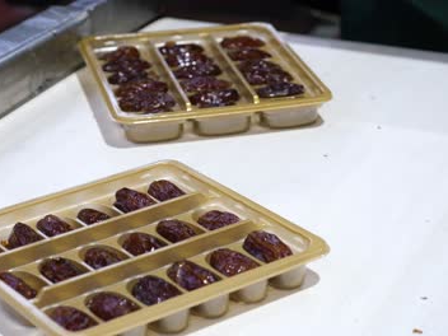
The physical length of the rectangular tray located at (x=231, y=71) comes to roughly 195 mm.
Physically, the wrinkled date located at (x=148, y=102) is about 44 mm in length.
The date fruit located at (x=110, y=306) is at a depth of 922 mm.
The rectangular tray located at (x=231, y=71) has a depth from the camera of 1246 mm.
